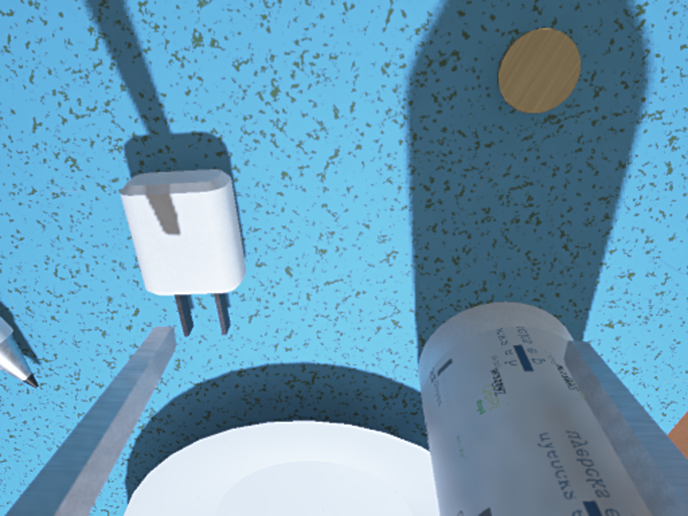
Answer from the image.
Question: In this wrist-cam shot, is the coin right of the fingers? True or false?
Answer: true

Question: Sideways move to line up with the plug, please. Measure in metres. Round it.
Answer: left by 0.05 meters

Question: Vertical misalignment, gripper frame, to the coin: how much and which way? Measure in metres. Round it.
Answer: up by 0.06 meters

